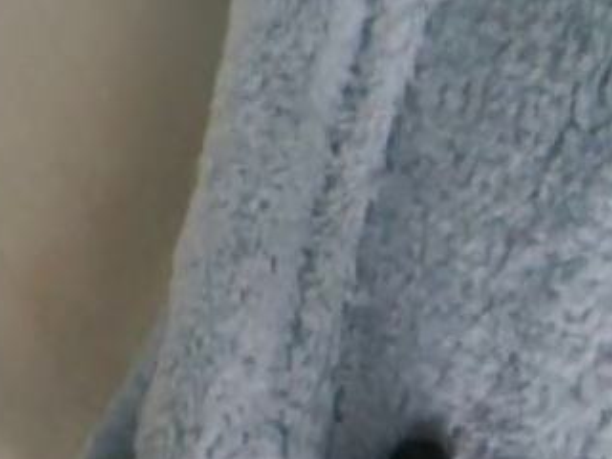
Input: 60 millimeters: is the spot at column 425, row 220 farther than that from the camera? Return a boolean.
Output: true
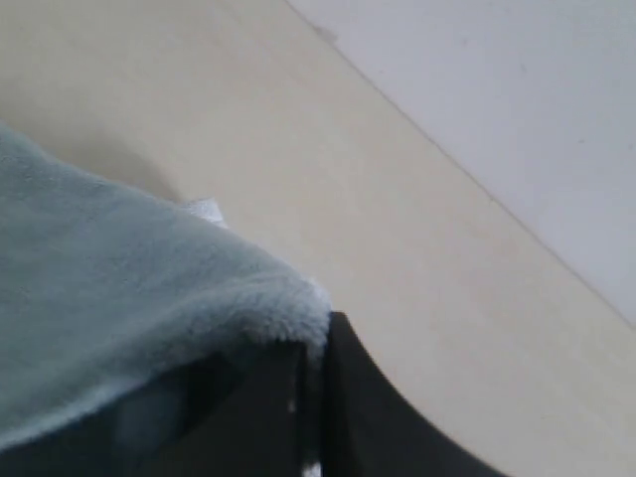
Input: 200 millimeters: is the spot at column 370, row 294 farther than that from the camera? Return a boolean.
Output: true
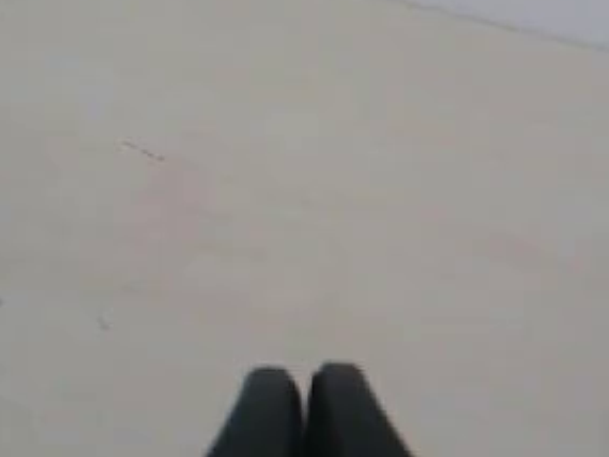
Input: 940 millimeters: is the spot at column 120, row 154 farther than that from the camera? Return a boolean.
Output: false
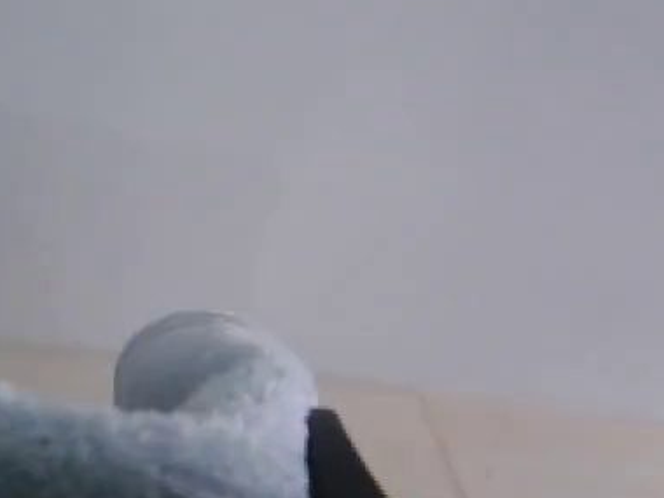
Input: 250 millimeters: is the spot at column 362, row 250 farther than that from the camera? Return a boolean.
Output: true
